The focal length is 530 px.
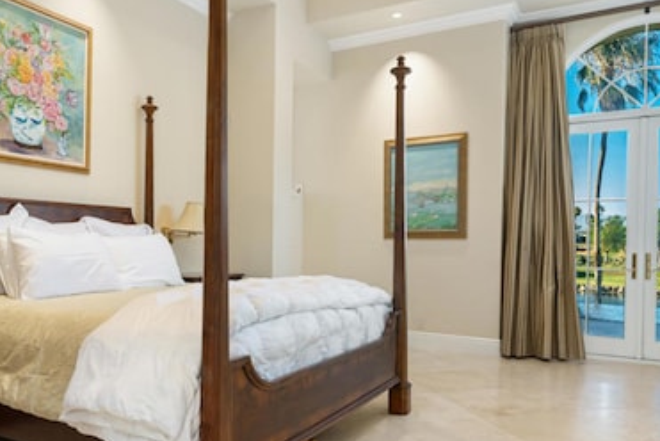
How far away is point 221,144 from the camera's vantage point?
174 cm

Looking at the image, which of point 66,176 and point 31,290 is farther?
point 66,176

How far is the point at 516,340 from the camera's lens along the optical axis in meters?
4.90

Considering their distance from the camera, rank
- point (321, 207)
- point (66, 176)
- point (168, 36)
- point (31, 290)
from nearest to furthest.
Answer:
1. point (31, 290)
2. point (66, 176)
3. point (168, 36)
4. point (321, 207)

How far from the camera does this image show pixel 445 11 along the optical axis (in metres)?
5.05

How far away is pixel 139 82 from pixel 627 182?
4.27 meters

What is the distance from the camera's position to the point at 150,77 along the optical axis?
4363mm

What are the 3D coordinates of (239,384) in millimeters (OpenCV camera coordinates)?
(-318, 571, 1826)

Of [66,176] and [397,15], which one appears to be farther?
[397,15]

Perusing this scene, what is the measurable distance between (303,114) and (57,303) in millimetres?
3989

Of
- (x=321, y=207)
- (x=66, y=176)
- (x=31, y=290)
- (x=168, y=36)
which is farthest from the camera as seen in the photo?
(x=321, y=207)

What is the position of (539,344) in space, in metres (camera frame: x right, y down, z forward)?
(1.86, 1.10, 4.86)

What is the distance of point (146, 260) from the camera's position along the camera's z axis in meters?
3.38

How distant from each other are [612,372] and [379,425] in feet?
7.94

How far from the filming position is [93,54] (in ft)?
12.7

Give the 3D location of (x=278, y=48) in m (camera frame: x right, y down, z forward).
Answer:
(-0.48, -1.56, 4.86)

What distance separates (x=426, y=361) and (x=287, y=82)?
9.22ft

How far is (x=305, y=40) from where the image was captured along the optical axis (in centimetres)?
530

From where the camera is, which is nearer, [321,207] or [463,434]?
[463,434]

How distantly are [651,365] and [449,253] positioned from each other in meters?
1.90

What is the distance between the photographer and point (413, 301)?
5.30m

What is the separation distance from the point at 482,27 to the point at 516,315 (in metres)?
2.66

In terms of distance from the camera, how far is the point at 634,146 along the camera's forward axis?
4.86 metres
